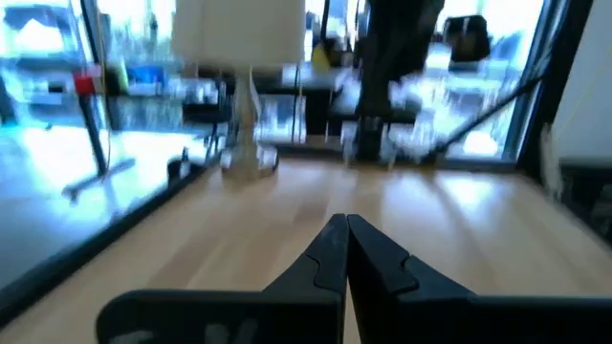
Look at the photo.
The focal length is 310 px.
distance pixel (56, 303) and pixel (373, 45)
Report lengths in centimetres.
Approx. 45.8 centimeters

Which sits closer to the camera, pixel (597, 93) or pixel (163, 277), in this frame?
Pixel (163, 277)

For this image, is the camera closer to pixel (137, 182) or not, when compared with pixel (56, 303)?
No

Identify the one closer to the camera: pixel (525, 113) or pixel (15, 303).
Pixel (15, 303)

At what distance from the camera does pixel (373, 45) appear? Report lengths in centimetres.
Approx. 35.1 centimeters

